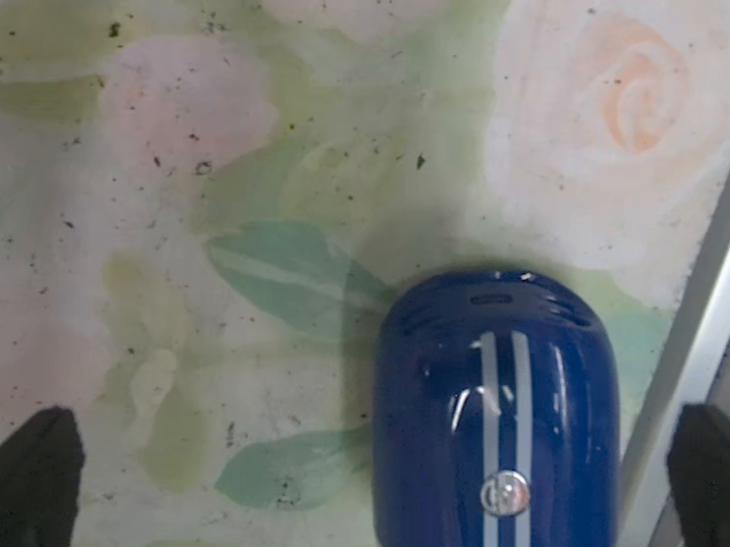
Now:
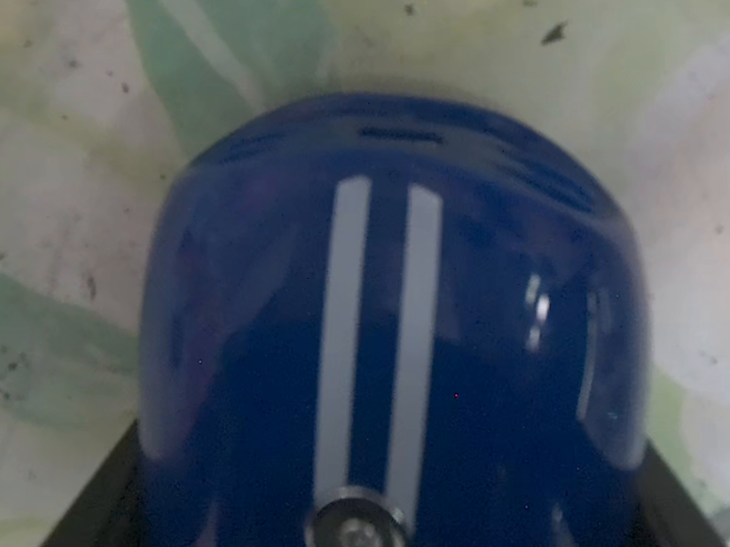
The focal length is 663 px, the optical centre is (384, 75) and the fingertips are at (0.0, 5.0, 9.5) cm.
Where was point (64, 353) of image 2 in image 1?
[304, 461]
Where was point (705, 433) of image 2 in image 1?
[635, 283]
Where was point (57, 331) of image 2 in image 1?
[294, 453]
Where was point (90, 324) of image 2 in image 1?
[307, 438]
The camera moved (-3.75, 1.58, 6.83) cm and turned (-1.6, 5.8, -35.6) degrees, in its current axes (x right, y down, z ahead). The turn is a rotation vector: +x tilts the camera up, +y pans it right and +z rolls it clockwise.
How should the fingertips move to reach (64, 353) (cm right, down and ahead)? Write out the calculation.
Same point in image 1: (304, 461)
Lens distortion: small, but non-square pixels can throw off triangulation
Estimated depth ~ 9.8 cm
Right of the camera ~ -4.7 cm
Down from the camera ~ 3.8 cm
From the fingertips = (right, down, depth) - fingertips = (-4.7, 3.8, 9.8) - (0.0, 5.0, 9.5) = (-4.7, -1.2, 0.3) cm
Between the fingers? maybe
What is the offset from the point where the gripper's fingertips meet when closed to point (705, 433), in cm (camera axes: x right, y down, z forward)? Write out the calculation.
Same point in image 1: (635, 283)
Lens distortion: small
With the camera's turn undone = (635, 283) rotated by (1.6, -5.8, 35.6) degrees = (408, 343)
Disparity in x = 408 - 705 = -297 px
Pixels from centre = 408 - 384 = 24 px
Depth = (focal length * move right - pixels from centre * move ahead) / disparity = (663 * (-3.75) - 24 * 6.83) / (-297) = (-2486.25 - 163.92) / (-297) = -2650.17 / (-297) = 8.9 cm
Right of the camera ~ 4.3 cm
Down from the camera ~ 4.5 cm
From the fingertips = (right, down, depth) - fingertips = (4.3, 4.5, 8.9) - (0.0, 5.0, 9.5) = (4.3, -0.5, -0.6) cm
Between the fingers? maybe
